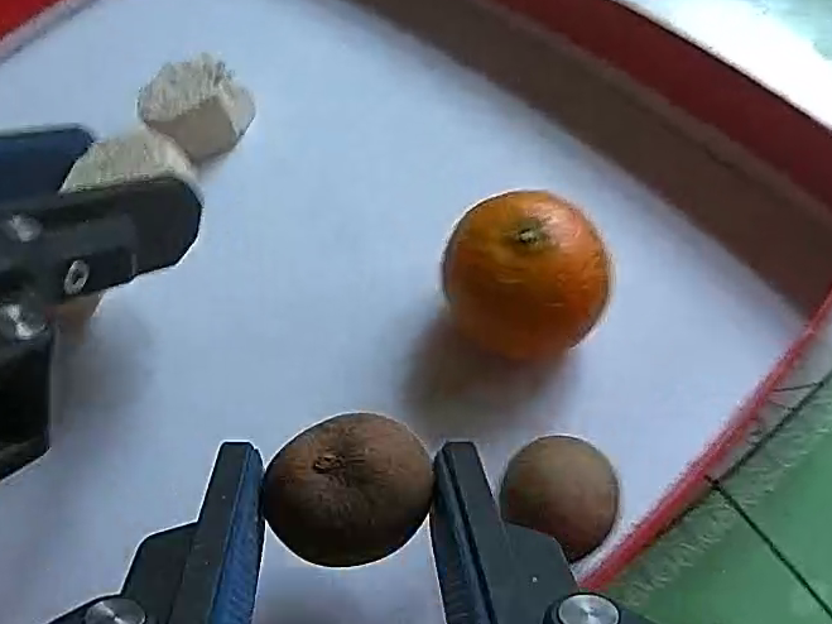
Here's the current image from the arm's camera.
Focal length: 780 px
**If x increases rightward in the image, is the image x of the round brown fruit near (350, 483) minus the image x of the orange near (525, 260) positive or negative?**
negative

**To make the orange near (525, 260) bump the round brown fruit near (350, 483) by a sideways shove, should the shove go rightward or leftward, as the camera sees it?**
leftward

